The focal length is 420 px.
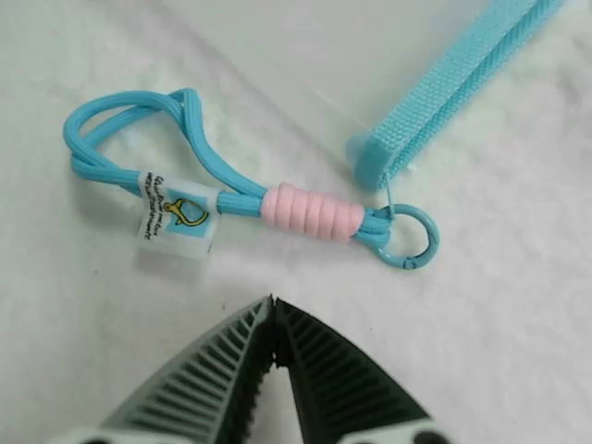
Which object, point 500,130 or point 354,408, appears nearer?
point 354,408

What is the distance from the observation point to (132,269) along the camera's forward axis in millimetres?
180

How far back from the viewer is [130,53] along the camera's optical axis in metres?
0.199

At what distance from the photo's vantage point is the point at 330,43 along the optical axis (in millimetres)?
190

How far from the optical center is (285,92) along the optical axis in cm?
18.7

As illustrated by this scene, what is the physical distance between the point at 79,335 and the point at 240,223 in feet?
0.273

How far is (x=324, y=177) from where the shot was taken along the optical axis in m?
0.179

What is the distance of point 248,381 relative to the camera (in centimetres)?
10.2

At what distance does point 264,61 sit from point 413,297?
12.2cm

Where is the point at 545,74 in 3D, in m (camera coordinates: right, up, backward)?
(0.105, 0.063, -0.176)

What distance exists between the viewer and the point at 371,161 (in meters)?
0.165

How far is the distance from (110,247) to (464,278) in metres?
0.149

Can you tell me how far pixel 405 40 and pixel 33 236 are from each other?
0.617ft

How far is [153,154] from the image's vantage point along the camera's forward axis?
189mm

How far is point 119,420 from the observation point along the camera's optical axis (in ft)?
0.271

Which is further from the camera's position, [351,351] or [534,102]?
[534,102]

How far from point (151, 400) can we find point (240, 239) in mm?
94

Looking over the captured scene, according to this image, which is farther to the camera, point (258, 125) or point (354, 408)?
point (258, 125)

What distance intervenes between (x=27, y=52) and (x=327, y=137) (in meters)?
0.154

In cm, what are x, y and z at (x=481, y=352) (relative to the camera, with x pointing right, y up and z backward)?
(7.1, -4.9, -16.0)

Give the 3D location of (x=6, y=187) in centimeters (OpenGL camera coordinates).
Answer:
(-13.5, 1.8, -19.5)
